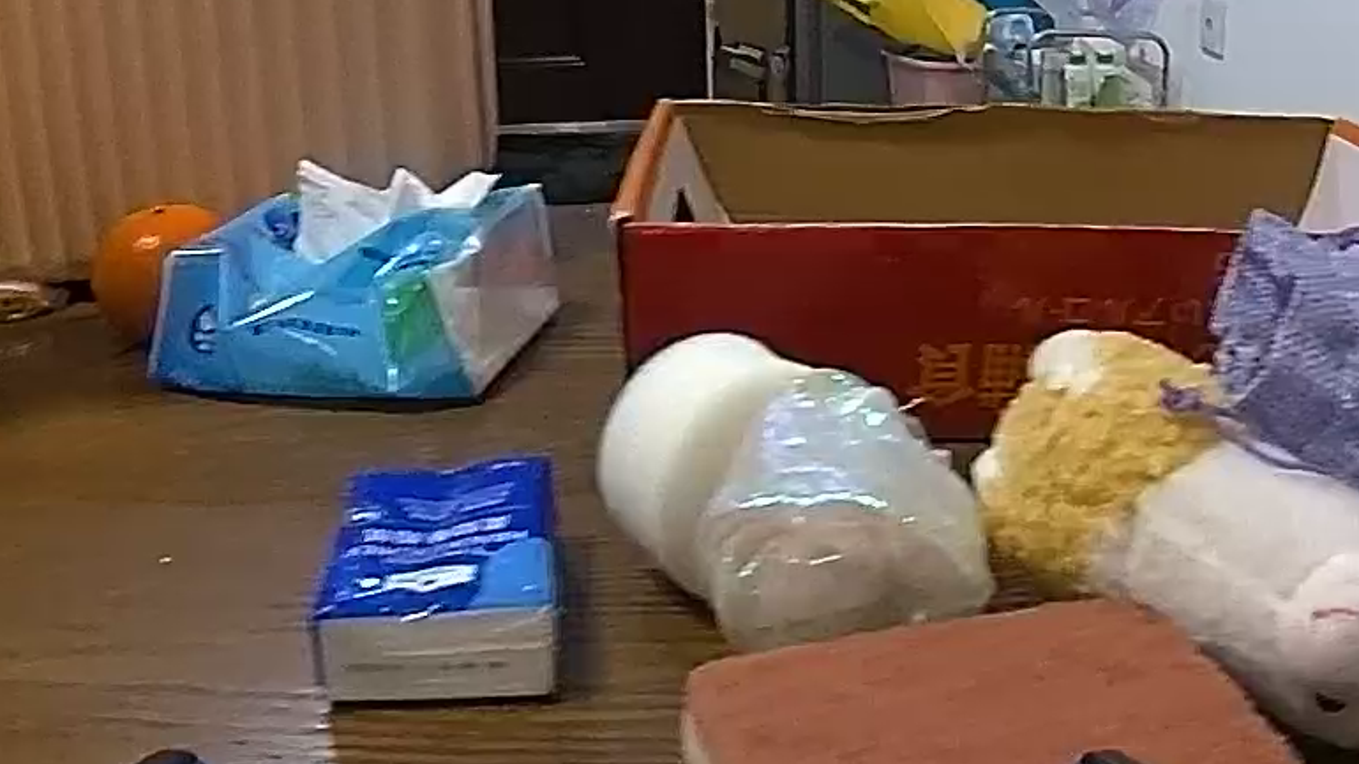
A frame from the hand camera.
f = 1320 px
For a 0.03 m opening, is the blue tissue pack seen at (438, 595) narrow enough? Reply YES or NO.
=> NO
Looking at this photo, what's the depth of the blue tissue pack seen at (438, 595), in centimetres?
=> It's 28.1 cm away.
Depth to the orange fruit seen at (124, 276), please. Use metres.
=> Looks like 0.503 m.
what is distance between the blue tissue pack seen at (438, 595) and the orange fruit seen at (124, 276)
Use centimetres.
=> 29.4 cm
